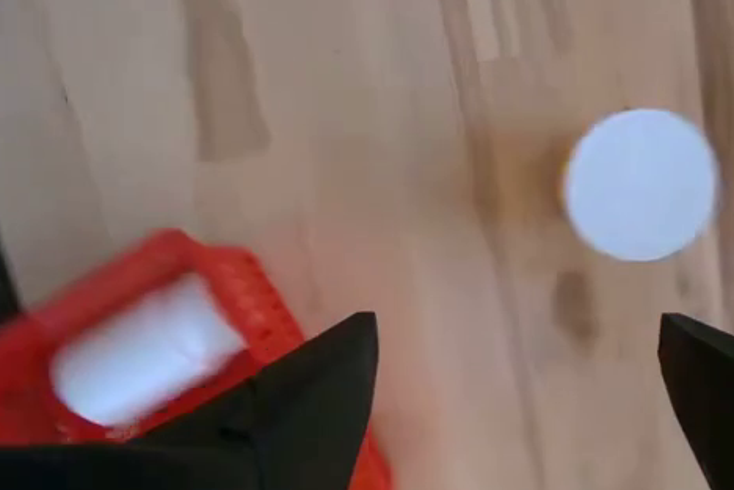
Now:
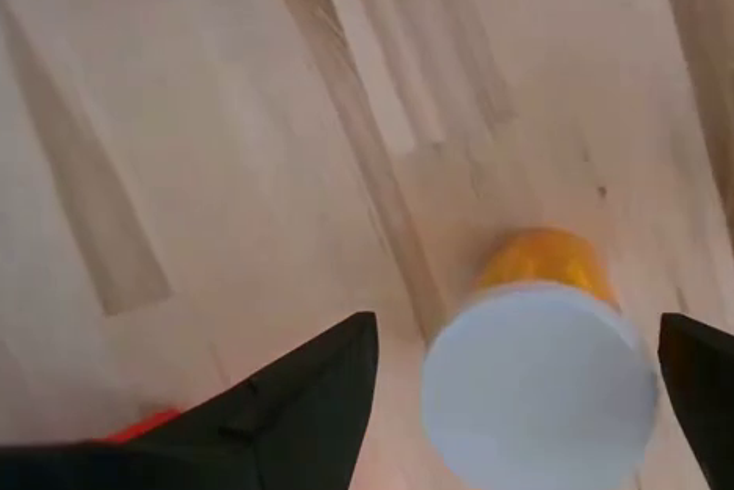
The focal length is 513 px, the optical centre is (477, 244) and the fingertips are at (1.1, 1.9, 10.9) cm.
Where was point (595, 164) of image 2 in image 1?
[624, 87]
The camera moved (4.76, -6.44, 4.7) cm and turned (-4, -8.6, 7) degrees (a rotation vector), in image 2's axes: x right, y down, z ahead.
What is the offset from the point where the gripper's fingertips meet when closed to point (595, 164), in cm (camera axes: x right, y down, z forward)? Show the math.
In image 1: (624, 87)
Lens distortion: small
Corrected for the turn = (624, 87) rotated by (4, 8.6, -7) degrees = (692, 14)
Parallax in y = 14 - 164 = -150 px
Pixels from centre = 14 - 244 = -230 px
Depth = (focal length · move down - pixels from centre · move ahead) / parallax = (513 · (-6.44) - (-230) · 4.7) / (-150) = (-3303.72 - (-1081)) / (-150) = -2222.72 / (-150) = 14.8 cm
Right of the camera = (x - centre x) · depth / focal length = (595 - 477) · 14.8 / 513 = 3.4 cm
Down from the camera = (y - centre y) · depth / focal length = (164 - 244) · 14.8 / 513 = -2.3 cm
From the fingertips = (right, down, depth) - fingertips = (3.4, -2.3, 14.8) - (1.1, 1.9, 10.9) = (2.3, -4.2, 3.9) cm
Is that point where the fingertips would close? no
